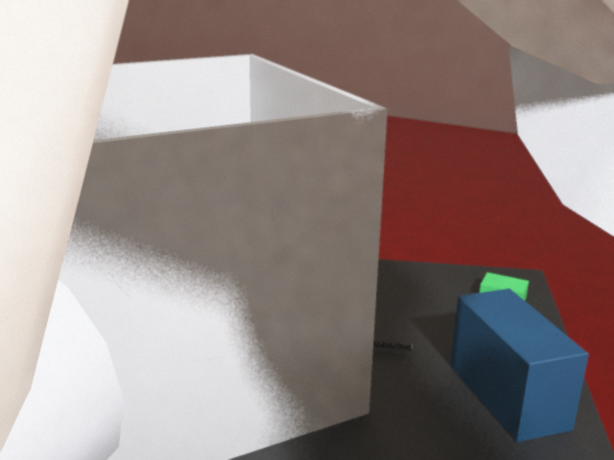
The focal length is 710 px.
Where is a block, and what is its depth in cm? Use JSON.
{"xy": [517, 363], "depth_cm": 46.8}
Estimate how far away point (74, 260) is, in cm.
36.4
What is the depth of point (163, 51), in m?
4.789
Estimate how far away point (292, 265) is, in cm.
42.8
